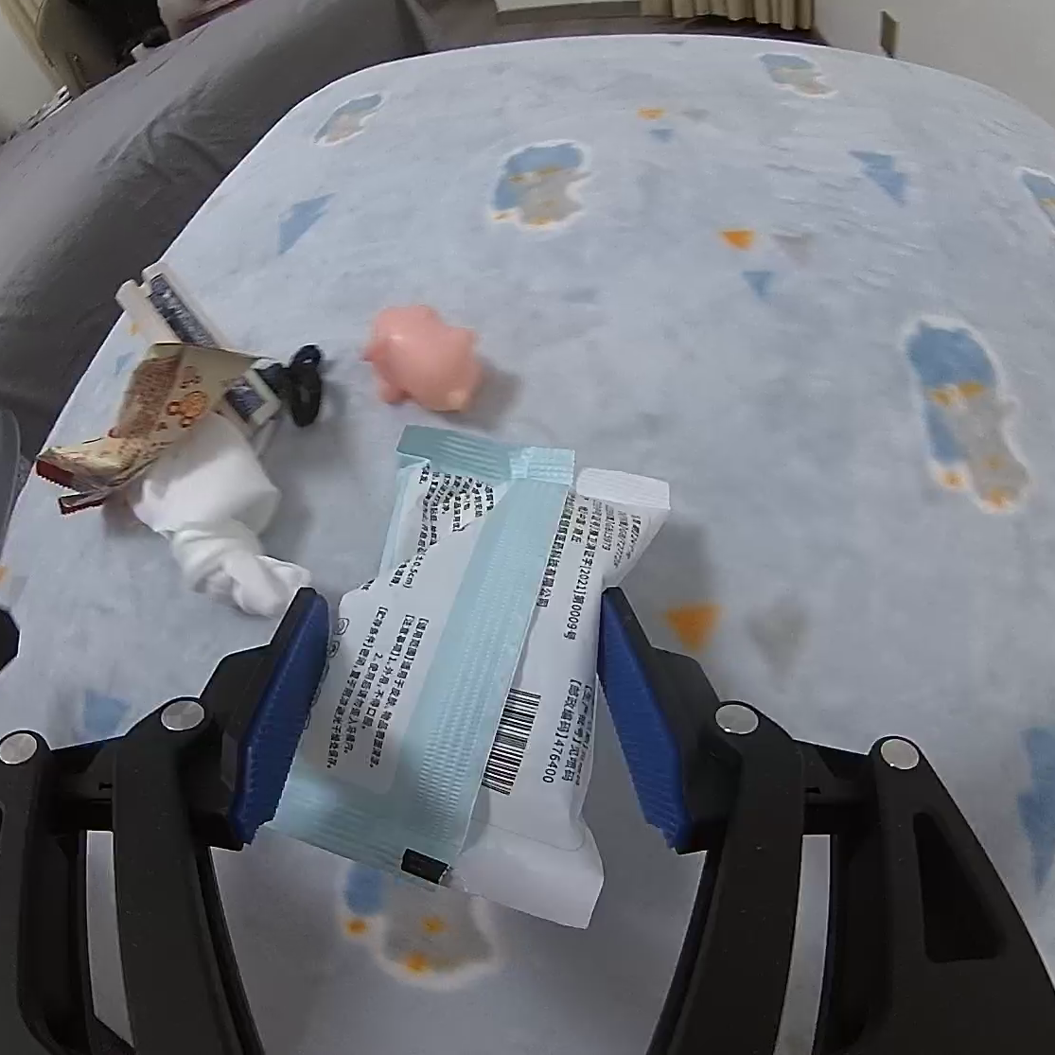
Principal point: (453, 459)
How is the beige snack wrapper positioned relative to the camera? Give its x, y, z in inches, where the axes are x right, y down, z forward.
(-4.0, -1.3, 7.6)
In inches, what is the displacement from the camera's optical center to the pink toy pig? Use the axes x right, y down, z forward.
(-0.4, -1.5, 7.9)
